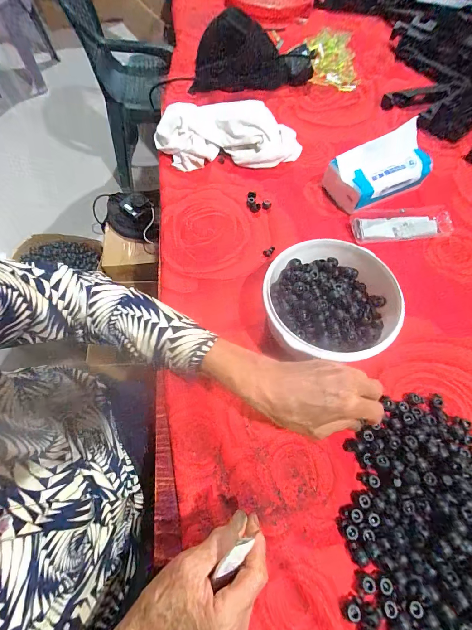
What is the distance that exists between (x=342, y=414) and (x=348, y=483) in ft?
0.382

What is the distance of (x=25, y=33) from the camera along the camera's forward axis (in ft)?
4.710

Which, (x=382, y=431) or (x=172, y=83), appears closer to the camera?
(x=382, y=431)

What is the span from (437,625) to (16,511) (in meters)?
0.374

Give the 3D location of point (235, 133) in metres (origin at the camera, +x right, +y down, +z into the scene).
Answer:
(0.000, -0.325, 0.528)

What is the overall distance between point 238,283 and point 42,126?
146.7 centimetres

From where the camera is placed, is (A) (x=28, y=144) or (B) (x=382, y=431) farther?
(A) (x=28, y=144)

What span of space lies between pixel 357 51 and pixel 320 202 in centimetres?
50.2

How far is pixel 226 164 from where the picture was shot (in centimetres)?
55.5

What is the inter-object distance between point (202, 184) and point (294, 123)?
24.2cm

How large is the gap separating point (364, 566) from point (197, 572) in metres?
0.167

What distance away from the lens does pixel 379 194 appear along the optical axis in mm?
474

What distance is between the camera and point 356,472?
0.329 m

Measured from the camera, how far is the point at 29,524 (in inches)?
9.57

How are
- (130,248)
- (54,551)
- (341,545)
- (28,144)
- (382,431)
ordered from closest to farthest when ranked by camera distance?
(54,551) → (341,545) → (382,431) → (130,248) → (28,144)

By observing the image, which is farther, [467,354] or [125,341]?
[467,354]

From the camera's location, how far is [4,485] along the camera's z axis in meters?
0.227

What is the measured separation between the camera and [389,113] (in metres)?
0.620

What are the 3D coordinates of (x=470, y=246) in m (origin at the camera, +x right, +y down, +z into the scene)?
(0.374, -0.109, 0.470)

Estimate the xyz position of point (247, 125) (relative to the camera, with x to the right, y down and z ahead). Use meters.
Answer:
(0.020, -0.333, 0.519)

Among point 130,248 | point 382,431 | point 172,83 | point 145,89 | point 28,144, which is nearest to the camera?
point 382,431

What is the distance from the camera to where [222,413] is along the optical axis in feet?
1.165

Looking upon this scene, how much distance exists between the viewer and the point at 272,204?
0.504 metres
